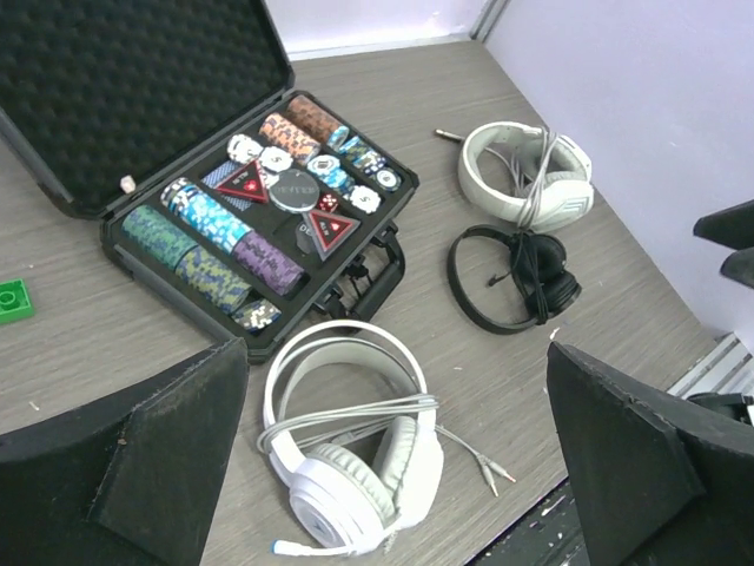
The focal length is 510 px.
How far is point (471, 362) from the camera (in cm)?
63.7
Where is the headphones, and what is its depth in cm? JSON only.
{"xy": [548, 285], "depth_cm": 67.7}
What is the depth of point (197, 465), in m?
0.111
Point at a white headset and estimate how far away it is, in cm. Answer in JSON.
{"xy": [568, 193], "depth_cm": 72.4}
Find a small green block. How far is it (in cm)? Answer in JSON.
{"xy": [6, 295], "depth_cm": 46.8}
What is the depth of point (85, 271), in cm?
52.1
